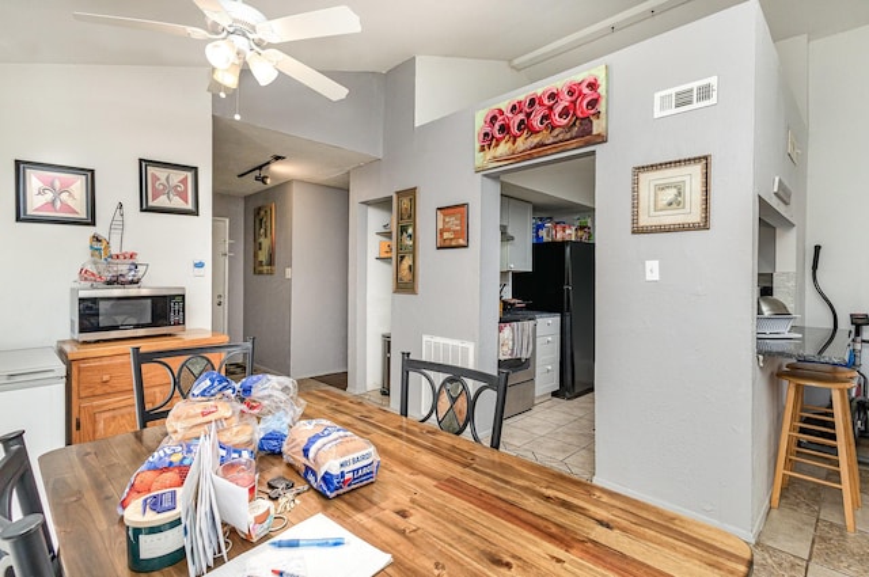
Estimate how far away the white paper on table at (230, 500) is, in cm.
76.6
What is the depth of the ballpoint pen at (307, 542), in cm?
77.7
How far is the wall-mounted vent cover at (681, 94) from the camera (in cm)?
216.0
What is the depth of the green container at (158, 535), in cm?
71.2
